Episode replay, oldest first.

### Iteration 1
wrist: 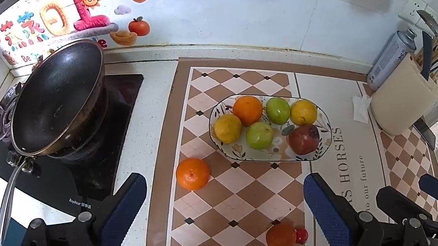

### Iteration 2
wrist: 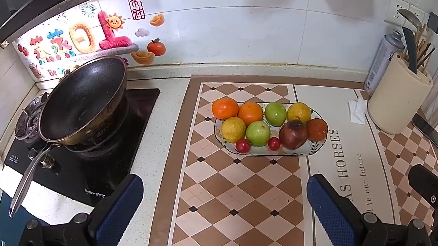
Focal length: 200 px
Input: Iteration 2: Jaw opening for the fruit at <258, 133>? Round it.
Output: Approx. 5 cm.
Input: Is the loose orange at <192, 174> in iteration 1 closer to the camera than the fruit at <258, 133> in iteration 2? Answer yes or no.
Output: Yes.
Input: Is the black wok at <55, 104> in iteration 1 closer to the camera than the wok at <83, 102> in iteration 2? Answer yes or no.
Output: Yes.
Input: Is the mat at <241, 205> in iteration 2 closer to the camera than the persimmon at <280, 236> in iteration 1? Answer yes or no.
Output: No.
